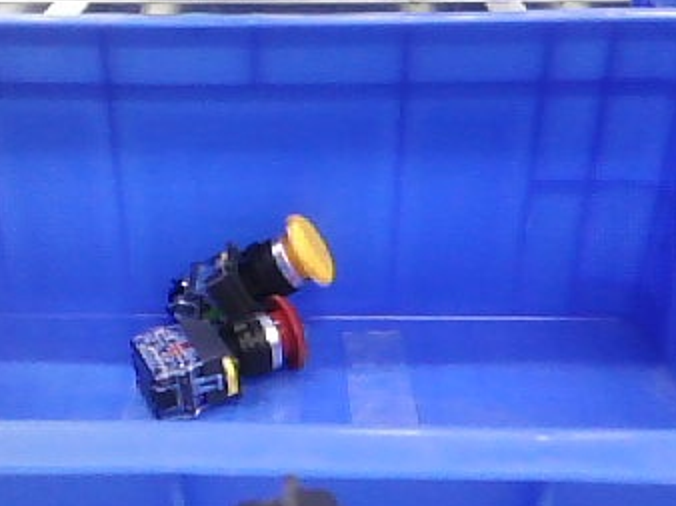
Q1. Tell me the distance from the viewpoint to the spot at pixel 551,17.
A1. 45.6cm.

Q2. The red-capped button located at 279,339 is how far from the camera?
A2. 46.4cm.

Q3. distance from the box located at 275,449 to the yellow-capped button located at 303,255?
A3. 29.1cm.

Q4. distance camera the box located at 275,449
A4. 18.0cm.

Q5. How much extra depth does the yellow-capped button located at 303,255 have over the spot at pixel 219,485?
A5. 28.7cm.

